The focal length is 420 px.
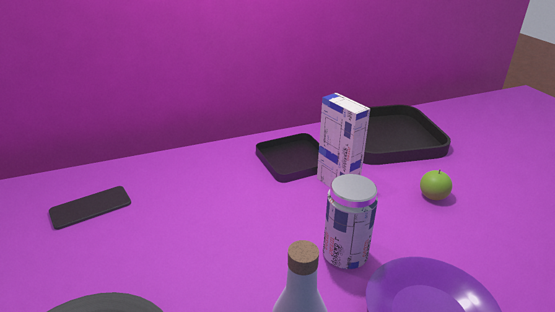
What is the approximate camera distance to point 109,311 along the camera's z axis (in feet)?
1.964

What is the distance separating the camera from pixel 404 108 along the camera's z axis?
1148mm

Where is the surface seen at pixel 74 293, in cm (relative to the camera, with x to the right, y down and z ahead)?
(-31.2, 21.1, 63.9)

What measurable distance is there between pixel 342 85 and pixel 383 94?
152 mm

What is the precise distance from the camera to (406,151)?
94.5 cm

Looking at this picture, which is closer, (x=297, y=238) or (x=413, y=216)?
(x=297, y=238)

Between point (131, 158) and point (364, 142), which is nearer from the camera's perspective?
point (364, 142)

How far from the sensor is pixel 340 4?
107.4cm

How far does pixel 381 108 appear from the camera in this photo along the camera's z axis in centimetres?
113.9

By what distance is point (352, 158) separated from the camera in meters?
0.792

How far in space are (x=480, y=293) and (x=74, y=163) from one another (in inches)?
36.15

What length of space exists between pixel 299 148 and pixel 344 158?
0.215m

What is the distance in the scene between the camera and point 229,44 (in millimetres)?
1020

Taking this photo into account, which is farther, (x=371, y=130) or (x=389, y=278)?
(x=371, y=130)

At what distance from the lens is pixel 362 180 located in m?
0.649

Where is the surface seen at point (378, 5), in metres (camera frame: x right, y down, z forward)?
(0.269, -0.403, 1.115)

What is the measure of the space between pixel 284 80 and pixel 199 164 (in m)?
0.347

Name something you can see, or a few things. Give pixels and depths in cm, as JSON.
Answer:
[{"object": "jar", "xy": [349, 220], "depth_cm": 62.3}, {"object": "phone", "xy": [88, 207], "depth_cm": 80.1}, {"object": "tray", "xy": [402, 135], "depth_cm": 106.1}]
